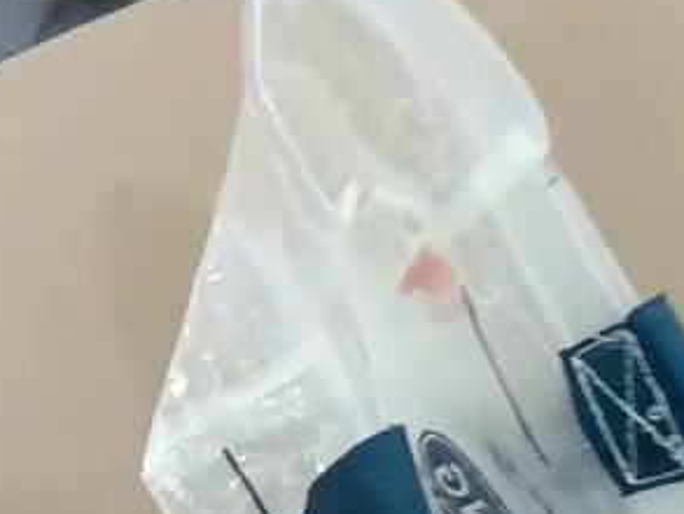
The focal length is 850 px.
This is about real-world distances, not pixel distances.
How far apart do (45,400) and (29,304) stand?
1.68 inches

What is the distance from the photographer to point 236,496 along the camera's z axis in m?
0.328

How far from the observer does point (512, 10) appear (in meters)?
0.458

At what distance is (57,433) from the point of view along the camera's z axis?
0.344m

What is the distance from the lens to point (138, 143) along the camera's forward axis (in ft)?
1.279

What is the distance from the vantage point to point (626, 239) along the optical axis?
0.428 m

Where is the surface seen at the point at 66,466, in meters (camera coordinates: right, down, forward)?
(-0.119, 0.084, 0.341)

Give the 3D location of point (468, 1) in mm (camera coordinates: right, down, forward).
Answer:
(66, -143, 453)

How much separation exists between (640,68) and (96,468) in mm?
363

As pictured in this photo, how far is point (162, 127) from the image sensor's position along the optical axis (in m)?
0.395

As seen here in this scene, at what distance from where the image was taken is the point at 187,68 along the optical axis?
406 mm

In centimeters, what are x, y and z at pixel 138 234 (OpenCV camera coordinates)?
(-9.2, -1.1, 37.7)

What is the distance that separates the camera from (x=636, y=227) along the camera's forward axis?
43.2 centimetres

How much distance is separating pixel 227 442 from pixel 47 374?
0.292 ft

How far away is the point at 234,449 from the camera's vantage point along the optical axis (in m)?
0.326
